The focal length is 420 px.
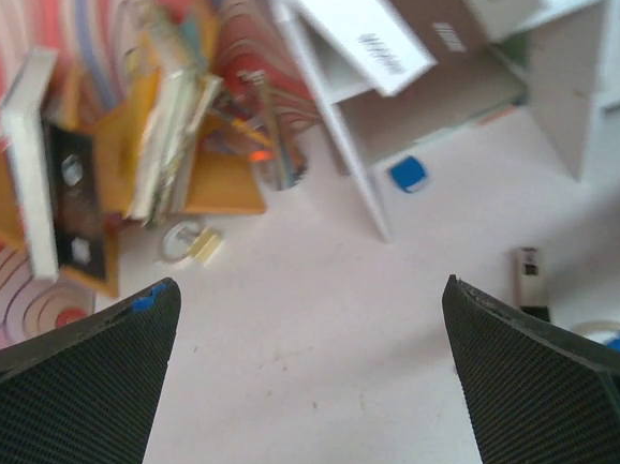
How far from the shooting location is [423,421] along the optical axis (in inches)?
16.84

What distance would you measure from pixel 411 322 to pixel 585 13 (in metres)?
0.351

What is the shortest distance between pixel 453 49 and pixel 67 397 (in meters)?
0.329

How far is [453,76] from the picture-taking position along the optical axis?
0.677 m

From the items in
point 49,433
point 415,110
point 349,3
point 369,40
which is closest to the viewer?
point 49,433

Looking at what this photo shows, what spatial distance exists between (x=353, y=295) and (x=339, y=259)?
0.060 m

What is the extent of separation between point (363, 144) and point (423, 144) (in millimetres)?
91

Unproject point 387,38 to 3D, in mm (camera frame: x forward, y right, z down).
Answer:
(304, 56, -140)

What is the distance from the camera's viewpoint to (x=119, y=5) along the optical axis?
0.614m

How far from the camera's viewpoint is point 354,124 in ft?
2.263

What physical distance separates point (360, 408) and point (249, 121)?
416 mm

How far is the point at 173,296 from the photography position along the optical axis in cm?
14.3

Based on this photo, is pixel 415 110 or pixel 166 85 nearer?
pixel 166 85

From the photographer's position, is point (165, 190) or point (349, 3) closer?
point (349, 3)

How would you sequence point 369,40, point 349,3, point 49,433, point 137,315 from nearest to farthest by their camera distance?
point 49,433
point 137,315
point 349,3
point 369,40

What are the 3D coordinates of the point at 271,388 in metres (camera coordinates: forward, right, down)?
(0.514, -0.046, 0.192)

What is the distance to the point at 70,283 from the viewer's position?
781 millimetres

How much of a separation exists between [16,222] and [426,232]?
1.868 feet

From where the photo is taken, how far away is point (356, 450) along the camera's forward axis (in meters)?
0.437

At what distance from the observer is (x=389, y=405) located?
1.473 feet

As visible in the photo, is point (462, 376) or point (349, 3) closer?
point (462, 376)

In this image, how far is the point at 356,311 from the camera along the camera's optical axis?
52.7 cm

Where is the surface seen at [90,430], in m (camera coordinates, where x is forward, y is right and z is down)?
(0.091, -0.048, 0.043)
